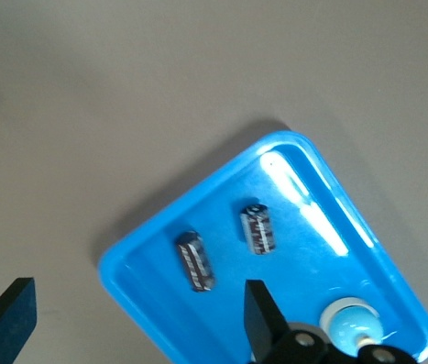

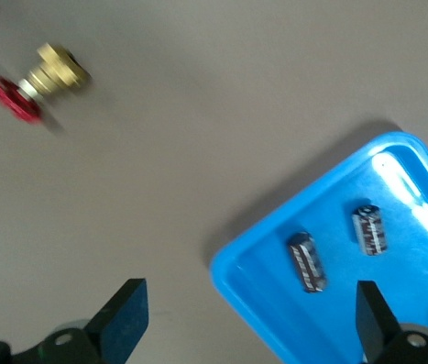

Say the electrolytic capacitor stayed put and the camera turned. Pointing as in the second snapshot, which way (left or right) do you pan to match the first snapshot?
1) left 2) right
2)
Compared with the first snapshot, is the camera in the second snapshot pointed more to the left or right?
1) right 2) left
2)
